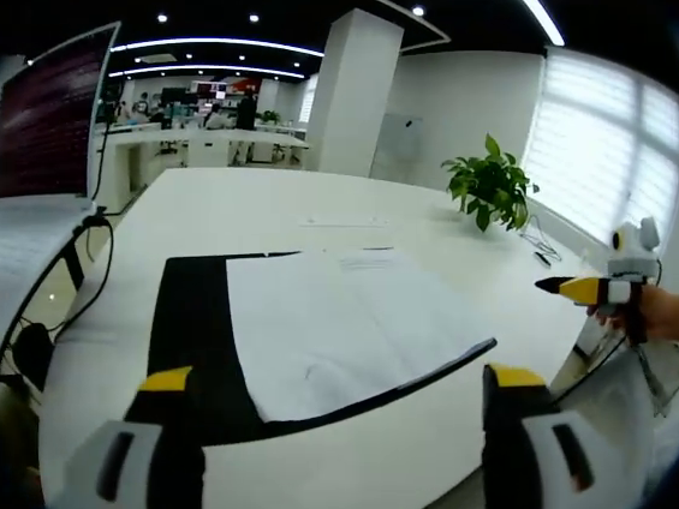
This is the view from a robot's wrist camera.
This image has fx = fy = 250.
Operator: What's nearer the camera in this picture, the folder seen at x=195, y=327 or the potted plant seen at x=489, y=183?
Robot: The folder
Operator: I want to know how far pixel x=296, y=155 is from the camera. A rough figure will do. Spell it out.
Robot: Four hundred seventy-four centimetres
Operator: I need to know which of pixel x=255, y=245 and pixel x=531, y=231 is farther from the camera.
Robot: Pixel x=531, y=231
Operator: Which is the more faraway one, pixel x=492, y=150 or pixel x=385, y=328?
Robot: Pixel x=492, y=150
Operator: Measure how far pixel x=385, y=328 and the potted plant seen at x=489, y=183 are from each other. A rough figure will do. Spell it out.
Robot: Seventy-eight centimetres
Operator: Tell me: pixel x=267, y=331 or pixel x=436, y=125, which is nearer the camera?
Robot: Pixel x=267, y=331
